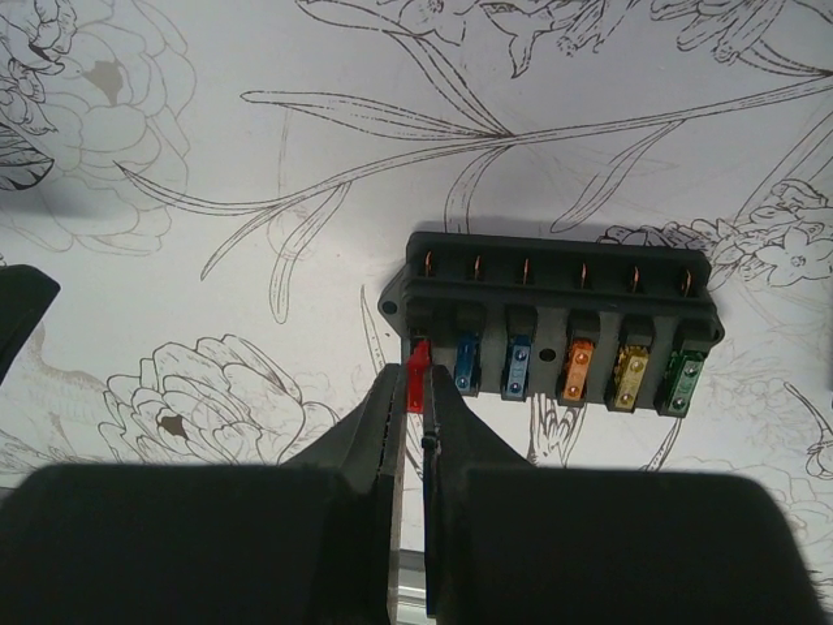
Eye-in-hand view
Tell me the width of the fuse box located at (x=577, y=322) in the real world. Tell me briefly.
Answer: Maybe 4.8 cm.
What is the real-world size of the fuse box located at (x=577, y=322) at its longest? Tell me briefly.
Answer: 10.7 cm or so.
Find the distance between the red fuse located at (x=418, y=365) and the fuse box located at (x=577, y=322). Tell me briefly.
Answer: roughly 4.8 cm
